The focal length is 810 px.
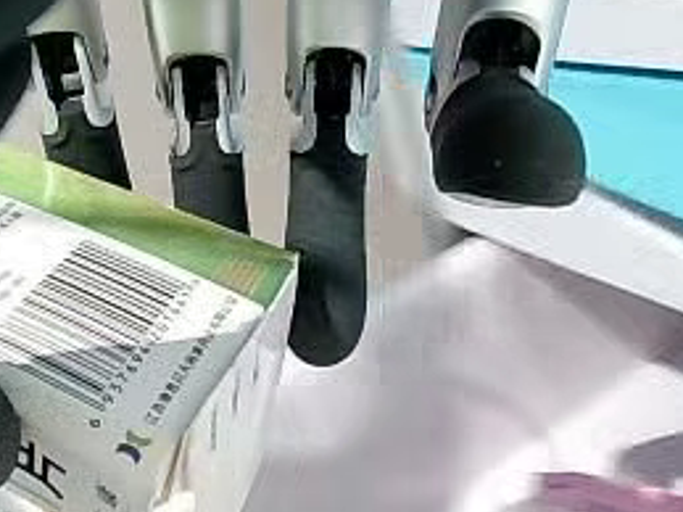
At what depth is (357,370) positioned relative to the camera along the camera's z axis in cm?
35.1

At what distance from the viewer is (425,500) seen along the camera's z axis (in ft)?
1.14

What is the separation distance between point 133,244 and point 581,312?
296 millimetres

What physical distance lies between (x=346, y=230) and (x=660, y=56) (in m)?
0.15

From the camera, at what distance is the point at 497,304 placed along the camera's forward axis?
0.37 meters

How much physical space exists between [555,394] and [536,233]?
3.45 inches

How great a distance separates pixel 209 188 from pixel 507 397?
0.27 meters

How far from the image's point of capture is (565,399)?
1.235 ft

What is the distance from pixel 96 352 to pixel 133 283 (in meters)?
0.01

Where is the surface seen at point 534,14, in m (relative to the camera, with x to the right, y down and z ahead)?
(0.024, -0.030, 0.105)

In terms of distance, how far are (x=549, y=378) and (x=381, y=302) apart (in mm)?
90

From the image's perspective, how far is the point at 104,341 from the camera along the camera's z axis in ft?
0.34

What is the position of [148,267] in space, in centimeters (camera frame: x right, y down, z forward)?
(-2.7, 0.2, 11.3)

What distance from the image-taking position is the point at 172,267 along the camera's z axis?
0.11 metres

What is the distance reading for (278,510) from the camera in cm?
33.2

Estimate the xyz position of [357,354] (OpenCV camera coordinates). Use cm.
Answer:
(0.7, 4.4, 35.0)

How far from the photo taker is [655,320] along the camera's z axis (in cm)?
38.4

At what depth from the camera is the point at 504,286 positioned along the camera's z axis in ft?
1.23
